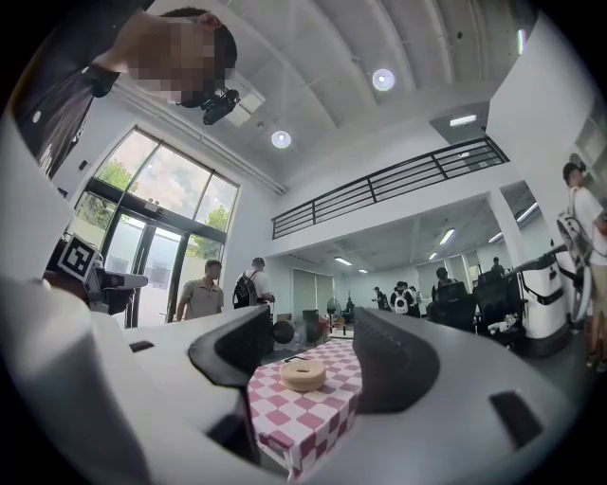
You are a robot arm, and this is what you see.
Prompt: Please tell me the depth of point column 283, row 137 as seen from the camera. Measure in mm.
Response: 3338 mm.

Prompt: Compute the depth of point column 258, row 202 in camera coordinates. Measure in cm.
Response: 444 cm.

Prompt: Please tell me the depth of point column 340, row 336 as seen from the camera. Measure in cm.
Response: 220 cm.

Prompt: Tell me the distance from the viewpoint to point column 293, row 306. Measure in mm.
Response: 4538 mm.

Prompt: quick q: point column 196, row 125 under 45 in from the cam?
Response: No.

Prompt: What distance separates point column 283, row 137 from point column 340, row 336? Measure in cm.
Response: 475 cm.

